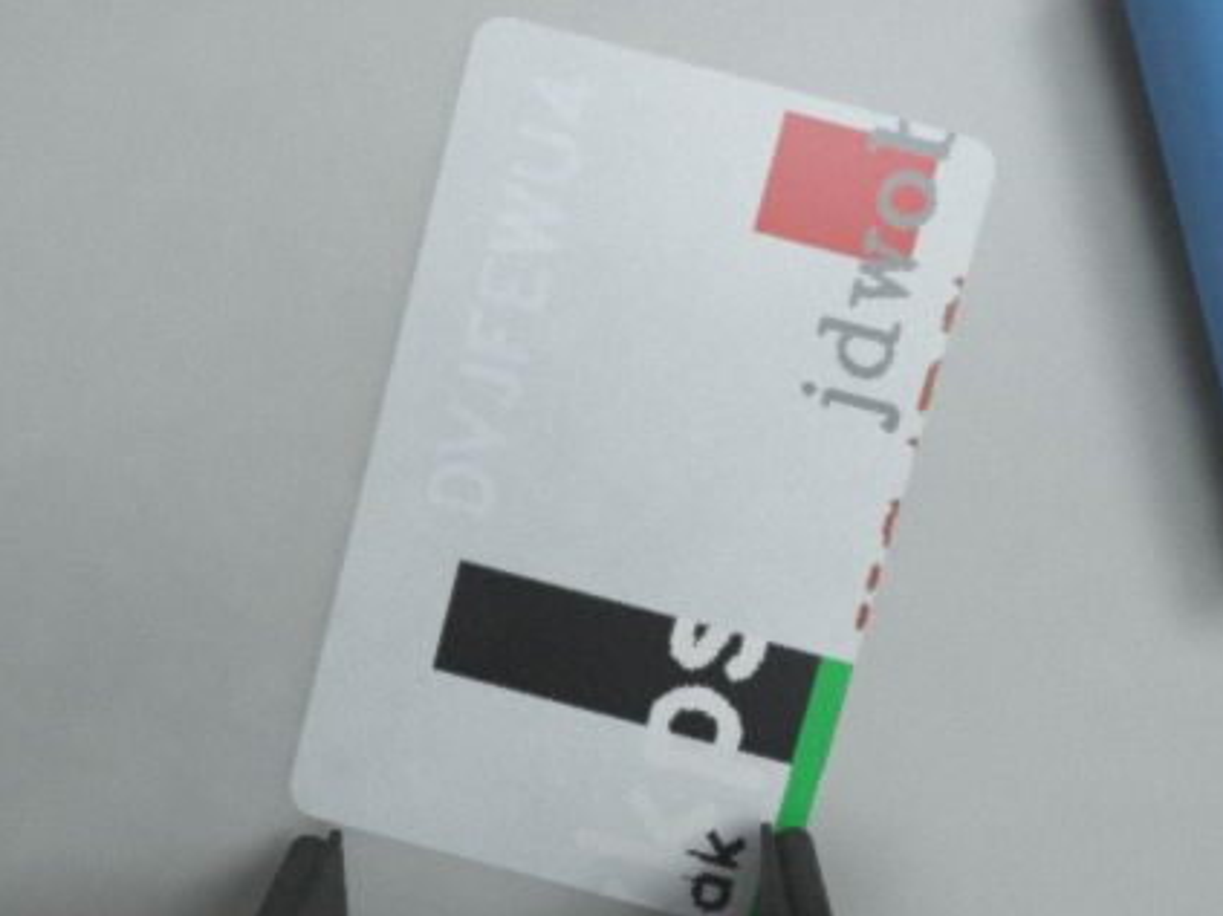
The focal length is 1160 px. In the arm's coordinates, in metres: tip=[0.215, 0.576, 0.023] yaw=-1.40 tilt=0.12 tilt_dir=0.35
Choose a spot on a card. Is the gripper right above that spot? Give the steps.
Card: at (634, 469)
Going straight down, the gripper lands at: (556, 895)
Gap right in the picture ~ 0.009 m
Gap up in the picture ~ 0.046 m
Picture right, in the arm's axes = (cos(yaw), sin(yaw)) = (cos(-1.40), sin(-1.40)) = (0.170, -0.985)
Picture up, in the arm's axes = (-sin(yaw), cos(yaw)) = (0.985, 0.170)
Move = gap right * picture right + gap up * picture up = 0.009 * (0.170, -0.985) + 0.046 * (0.985, 0.170) = (0.047, -0.001) m
New position = tip + move = (0.215, 0.576) + (0.047, -0.001) = (0.262, 0.575) m
Distance to move = sqrt(0.047**2 + (-0.001)**2) = 0.047 m
Lined up (within 0.02 m)? 0.047 >= 0.02, so no
